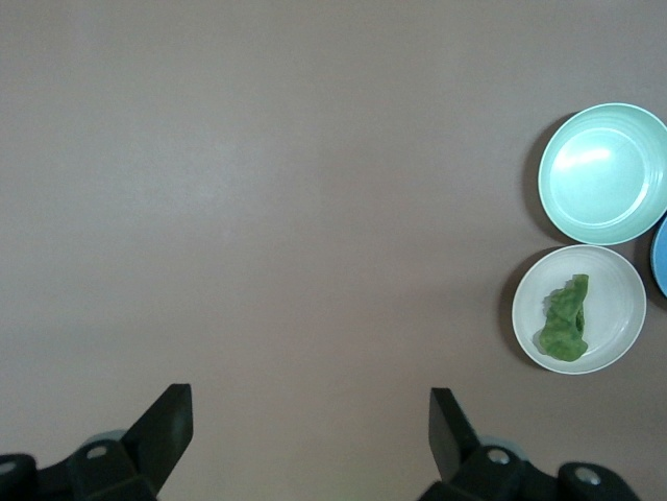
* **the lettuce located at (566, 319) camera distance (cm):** 58.4
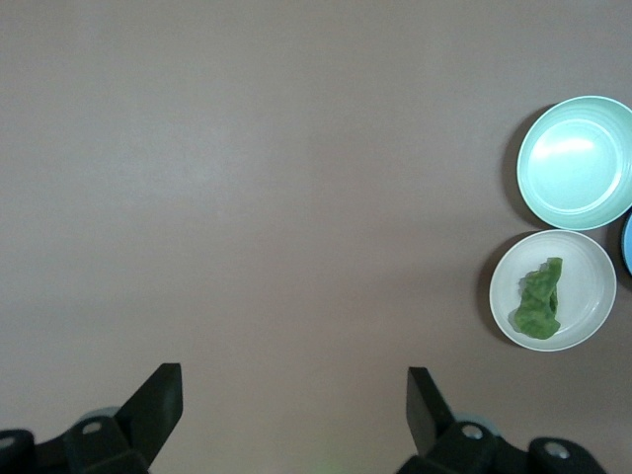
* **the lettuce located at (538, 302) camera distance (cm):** 59.0
